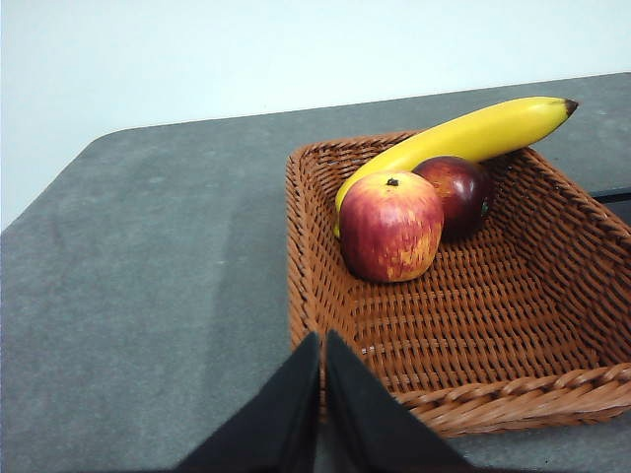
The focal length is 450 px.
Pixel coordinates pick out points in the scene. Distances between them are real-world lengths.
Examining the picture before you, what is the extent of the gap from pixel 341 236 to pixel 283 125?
0.38m

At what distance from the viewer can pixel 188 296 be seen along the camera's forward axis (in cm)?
33.4

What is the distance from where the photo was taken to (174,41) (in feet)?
2.04

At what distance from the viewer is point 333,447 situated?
223mm

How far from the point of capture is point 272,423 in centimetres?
7.8

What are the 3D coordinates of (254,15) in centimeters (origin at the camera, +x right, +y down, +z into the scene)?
(-9.3, -30.4, 61.6)

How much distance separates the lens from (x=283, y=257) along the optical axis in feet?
1.20

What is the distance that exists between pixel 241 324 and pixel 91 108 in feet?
1.69

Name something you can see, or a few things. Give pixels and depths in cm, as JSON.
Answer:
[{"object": "banana", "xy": [463, 138], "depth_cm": 35.1}, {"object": "red apple", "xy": [391, 225], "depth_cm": 27.4}, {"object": "dark plum", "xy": [458, 192], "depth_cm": 31.8}, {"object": "wicker basket", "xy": [325, 297], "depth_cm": 24.8}]

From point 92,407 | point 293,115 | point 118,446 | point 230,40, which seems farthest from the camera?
point 293,115

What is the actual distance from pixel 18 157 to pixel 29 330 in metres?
0.48

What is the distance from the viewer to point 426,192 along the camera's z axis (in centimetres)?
28.7

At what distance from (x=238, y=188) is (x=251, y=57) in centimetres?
26.4

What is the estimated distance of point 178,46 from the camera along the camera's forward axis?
62.6 cm

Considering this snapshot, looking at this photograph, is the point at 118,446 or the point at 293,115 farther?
the point at 293,115

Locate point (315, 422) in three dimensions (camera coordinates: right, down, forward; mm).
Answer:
(-2, 45, 108)

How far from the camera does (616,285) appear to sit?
0.803 ft

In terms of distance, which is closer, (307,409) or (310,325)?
(307,409)
